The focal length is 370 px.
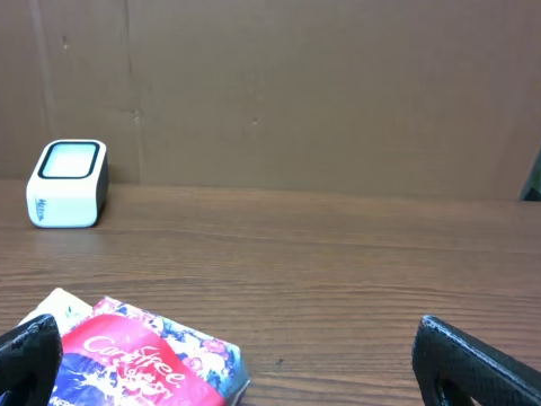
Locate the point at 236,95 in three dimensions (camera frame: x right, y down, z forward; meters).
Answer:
(-0.054, -0.167, 0.566)

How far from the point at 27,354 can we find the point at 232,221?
1.455 feet

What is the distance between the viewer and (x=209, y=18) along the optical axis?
20.42 inches

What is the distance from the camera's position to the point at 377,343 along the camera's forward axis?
0.34 m

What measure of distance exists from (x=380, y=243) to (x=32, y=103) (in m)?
0.58

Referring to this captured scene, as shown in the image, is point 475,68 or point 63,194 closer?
point 63,194

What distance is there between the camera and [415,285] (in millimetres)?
420

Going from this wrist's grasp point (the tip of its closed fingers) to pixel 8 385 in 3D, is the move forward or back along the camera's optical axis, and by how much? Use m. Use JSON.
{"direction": "back", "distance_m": 0.025}

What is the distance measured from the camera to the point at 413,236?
521 mm

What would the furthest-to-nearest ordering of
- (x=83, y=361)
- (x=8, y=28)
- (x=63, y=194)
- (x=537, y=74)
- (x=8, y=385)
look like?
(x=537, y=74) > (x=8, y=28) > (x=63, y=194) > (x=83, y=361) > (x=8, y=385)

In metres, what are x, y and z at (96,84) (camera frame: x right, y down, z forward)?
(-0.274, -0.187, 0.548)

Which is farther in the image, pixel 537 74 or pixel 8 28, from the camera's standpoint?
pixel 537 74

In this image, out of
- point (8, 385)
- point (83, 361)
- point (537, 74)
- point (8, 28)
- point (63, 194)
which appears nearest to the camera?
point (8, 385)

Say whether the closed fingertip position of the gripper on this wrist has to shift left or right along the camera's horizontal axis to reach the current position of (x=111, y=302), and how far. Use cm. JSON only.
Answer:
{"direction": "left", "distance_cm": 11.5}

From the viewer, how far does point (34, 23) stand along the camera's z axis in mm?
508

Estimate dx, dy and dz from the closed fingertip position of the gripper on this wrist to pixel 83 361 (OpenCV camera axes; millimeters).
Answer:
(-109, 67, 127)

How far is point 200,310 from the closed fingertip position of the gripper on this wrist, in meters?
0.28

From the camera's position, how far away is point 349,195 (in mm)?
630

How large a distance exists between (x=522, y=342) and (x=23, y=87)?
2.376 feet

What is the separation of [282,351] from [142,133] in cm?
42.2

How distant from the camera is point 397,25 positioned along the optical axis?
535 millimetres

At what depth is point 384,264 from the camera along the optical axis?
0.45 meters

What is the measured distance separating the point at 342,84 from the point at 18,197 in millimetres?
532

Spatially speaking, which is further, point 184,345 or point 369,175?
point 369,175

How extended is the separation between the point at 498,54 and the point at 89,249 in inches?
24.68

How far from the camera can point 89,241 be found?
44.2cm

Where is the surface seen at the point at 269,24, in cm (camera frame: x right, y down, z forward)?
(-0.2, -25.8, 52.6)
